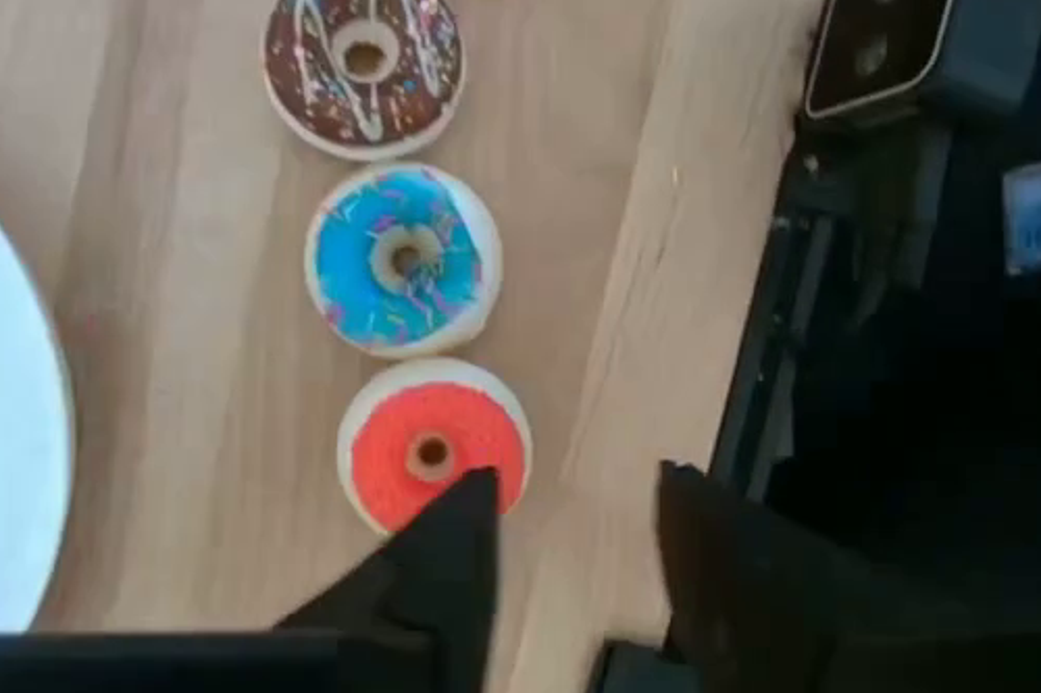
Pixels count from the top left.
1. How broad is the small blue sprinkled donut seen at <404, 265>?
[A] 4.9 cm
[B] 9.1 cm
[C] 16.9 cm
A
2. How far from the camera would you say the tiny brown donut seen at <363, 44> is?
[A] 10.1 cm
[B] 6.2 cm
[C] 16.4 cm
C
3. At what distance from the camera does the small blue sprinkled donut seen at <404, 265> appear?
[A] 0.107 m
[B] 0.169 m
B
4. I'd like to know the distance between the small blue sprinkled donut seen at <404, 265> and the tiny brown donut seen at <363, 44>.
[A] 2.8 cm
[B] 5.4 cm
B
